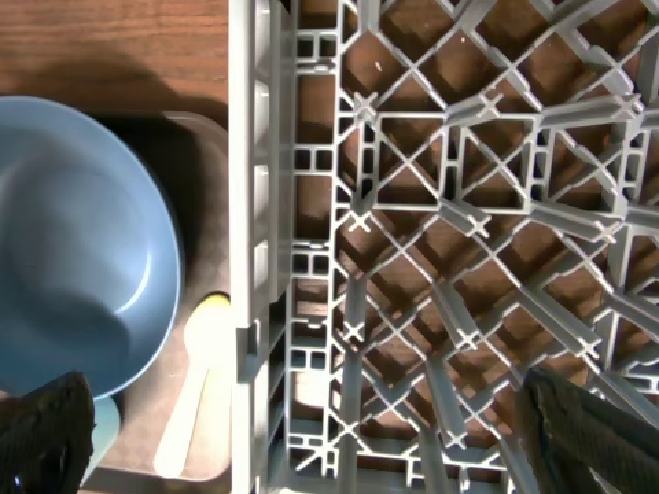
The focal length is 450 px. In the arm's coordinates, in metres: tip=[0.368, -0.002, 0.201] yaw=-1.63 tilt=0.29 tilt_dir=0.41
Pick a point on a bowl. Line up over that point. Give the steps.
Bowl: at (40, 244)
Going straight down, the gripper lands at: (339, 248)
Error right in the picture: about -0.222 m
Error up in the picture: about -0.005 m
Picture right, in the arm's axes = (cos(yaw), sin(yaw)) = (cos(-1.63), sin(-1.63)) = (-0.059, -0.998)
Picture up, in the arm's axes = (-sin(yaw), cos(yaw)) = (0.998, -0.059)
Move = error right * picture right + error up * picture up = -0.222 * (-0.059, -0.998) + (-0.005) * (0.998, -0.059) = (0.008, 0.222) m
New position = tip + move = (0.368, -0.002) + (0.008, 0.222) = (0.376, 0.220) m
Length of the move = sqrt(0.008^2 + 0.222^2) = 0.222 m
Lined up to begin with (within 0.02 m)? 0.222 >= 0.02, so no
